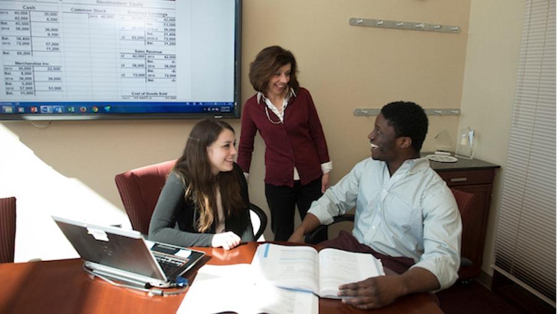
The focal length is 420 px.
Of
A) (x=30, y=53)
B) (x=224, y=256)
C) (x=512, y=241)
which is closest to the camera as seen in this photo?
(x=224, y=256)

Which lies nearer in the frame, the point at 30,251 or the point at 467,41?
the point at 30,251

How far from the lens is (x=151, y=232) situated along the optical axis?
1.67 meters

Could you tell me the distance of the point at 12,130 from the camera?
240 cm

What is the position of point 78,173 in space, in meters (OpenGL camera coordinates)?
(-1.22, -0.10, -2.55)

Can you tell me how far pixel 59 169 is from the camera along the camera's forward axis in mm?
2516

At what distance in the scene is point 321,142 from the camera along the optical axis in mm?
2619

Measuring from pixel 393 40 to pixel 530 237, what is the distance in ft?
5.17

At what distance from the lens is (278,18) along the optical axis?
2.71m

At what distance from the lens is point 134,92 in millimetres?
2496

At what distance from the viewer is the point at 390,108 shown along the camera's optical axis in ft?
5.89

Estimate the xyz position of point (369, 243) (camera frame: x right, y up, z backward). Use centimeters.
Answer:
(39, -37, -179)

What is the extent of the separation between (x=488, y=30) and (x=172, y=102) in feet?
7.38

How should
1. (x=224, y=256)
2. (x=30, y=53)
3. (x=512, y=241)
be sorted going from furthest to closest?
(x=512, y=241) > (x=30, y=53) > (x=224, y=256)

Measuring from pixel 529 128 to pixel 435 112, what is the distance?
2.42ft

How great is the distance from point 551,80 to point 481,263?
1353 mm

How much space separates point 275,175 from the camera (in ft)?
8.32

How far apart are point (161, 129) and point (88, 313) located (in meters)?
1.67

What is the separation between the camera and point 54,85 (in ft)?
7.73

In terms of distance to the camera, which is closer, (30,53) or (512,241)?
(30,53)

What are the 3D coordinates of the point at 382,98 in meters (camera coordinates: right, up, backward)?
(0.76, 0.43, -3.06)

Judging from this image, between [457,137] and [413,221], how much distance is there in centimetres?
190
